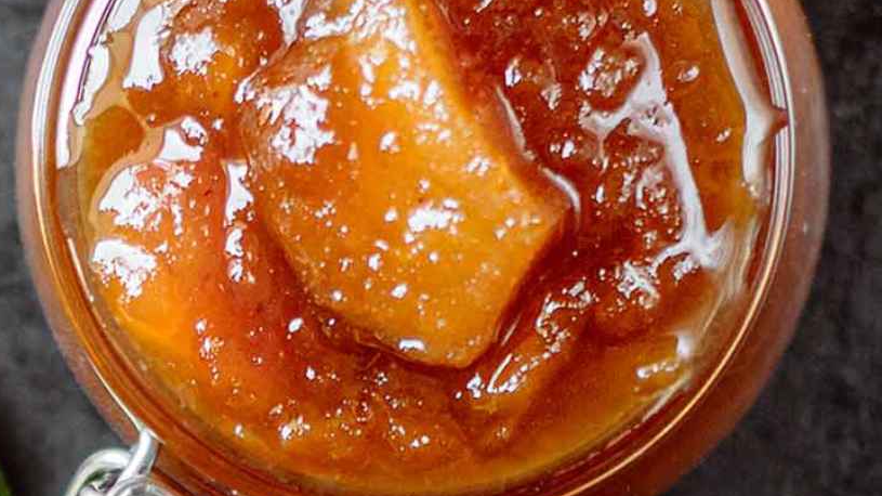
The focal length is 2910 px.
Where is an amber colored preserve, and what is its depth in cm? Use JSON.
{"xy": [421, 157], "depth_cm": 30.6}
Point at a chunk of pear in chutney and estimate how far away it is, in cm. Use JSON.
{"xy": [392, 170], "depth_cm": 30.6}
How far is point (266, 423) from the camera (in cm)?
31.7
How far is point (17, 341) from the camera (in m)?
0.380
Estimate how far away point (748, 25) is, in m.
0.327
